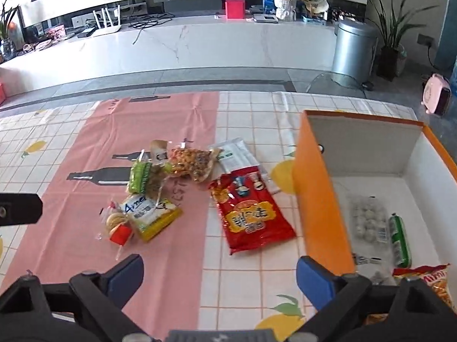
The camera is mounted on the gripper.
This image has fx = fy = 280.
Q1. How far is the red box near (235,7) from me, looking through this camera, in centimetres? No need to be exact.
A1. The camera is 154 cm from the red box near (235,7).

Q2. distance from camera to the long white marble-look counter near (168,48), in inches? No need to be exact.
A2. Its depth is about 63 in.

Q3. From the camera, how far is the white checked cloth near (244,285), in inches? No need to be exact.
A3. Looks like 13 in.

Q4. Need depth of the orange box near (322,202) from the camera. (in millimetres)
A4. Approximately 285 mm.

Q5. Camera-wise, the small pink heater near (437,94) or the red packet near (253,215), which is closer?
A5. The red packet, by the look of it.

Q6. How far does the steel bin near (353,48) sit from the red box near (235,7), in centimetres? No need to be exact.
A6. I'd say 79 cm.

